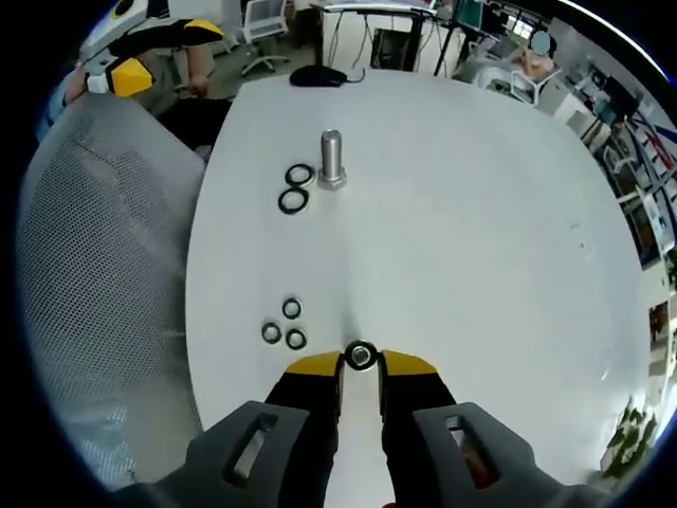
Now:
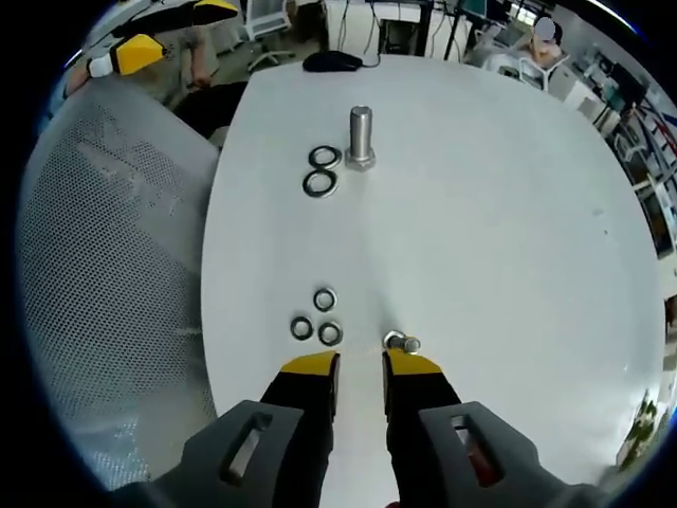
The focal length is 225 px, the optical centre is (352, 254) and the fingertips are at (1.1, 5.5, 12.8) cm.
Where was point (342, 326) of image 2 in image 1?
[307, 332]
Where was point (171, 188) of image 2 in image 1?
[160, 198]
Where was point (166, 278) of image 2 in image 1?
[153, 283]
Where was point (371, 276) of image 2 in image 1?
[336, 288]
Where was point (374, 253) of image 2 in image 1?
[340, 267]
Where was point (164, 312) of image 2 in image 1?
[151, 315]
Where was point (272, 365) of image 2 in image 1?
[248, 365]
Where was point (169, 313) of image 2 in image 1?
[156, 316]
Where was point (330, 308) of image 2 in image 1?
[297, 316]
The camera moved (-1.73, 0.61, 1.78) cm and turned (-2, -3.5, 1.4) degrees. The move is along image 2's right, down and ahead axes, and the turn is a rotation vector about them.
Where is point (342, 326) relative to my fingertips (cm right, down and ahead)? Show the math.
Match in image 1: (307, 332)
Lens distortion: too large to triangulate
Depth by eye: about 16.8 cm
Right of the camera: about -0.8 cm
Down from the camera: about 5.6 cm
From the fingertips = (right, down, depth) - fingertips = (-0.8, 5.6, 16.8) - (1.1, 5.5, 12.8) = (-1.9, 0.1, 4.0) cm
Would closing now pinch that exact spot? no
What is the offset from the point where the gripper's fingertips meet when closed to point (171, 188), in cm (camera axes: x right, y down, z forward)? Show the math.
Match in image 1: (160, 198)
Lens distortion: too large to triangulate
Depth by eye: about 18.8 cm
Right of the camera: about -20.9 cm
Down from the camera: about -7.5 cm
From the fingertips = (right, down, depth) - fingertips = (-20.9, -7.5, 18.8) - (1.1, 5.5, 12.8) = (-22.0, -13.0, 6.0) cm
Would closing now pinch that exact spot? no
